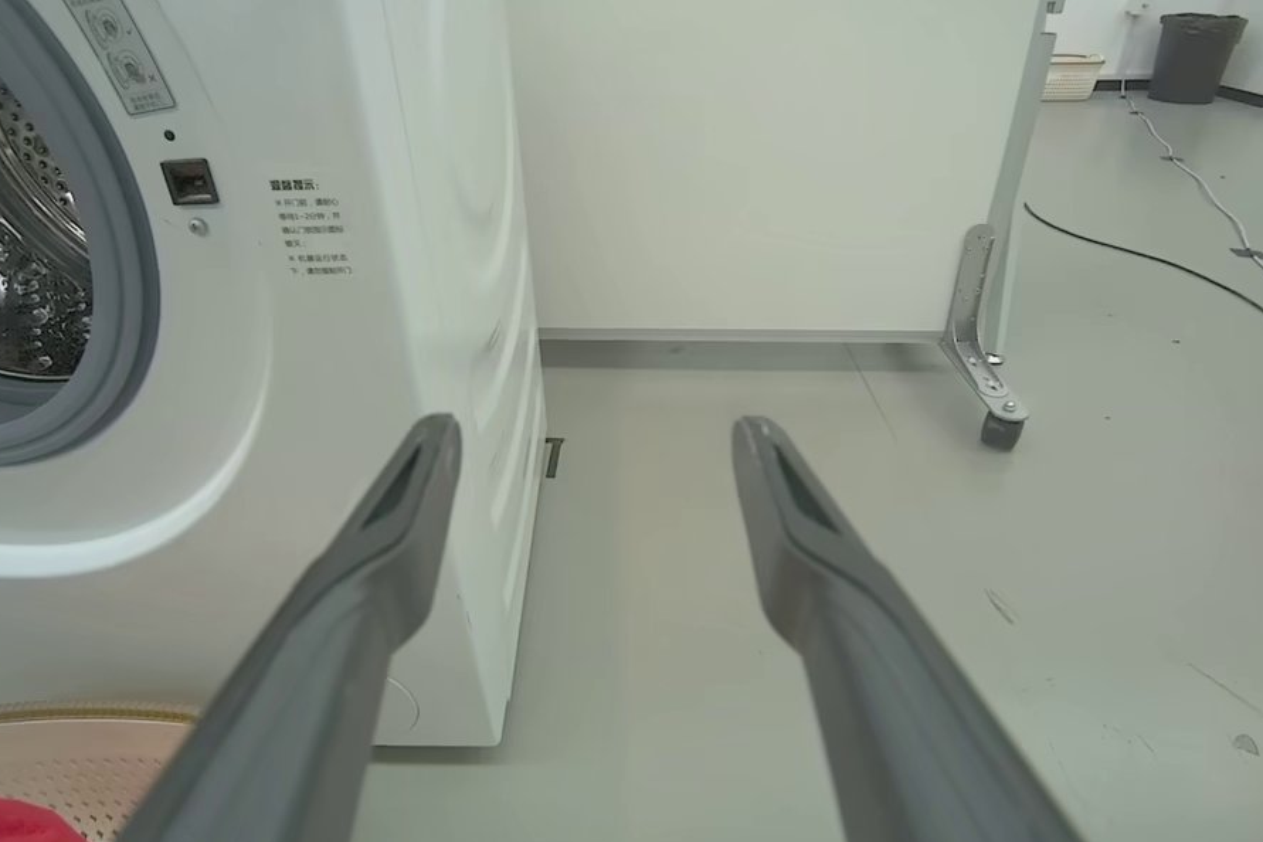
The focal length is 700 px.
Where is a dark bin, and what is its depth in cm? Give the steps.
Pixel: (1201, 37)
Endpoints: (1157, 51), (1228, 63)
Size in pixels = √((1228 − 1157)² + (63 − 51)²) = 72 px
Actual size ≈ 22.4 cm
Depth = focal length × actual size / size in pixels = 700 × 22.4 / 72 = 217.8 cm
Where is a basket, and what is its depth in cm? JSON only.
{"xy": [61, 757], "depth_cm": 45.0}
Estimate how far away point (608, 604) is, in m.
0.672
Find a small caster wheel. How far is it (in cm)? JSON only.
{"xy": [1000, 434], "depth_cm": 82.5}
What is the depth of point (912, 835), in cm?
5.4
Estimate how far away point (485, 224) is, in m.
0.517
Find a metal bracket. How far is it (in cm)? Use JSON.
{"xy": [961, 346], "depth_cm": 92.1}
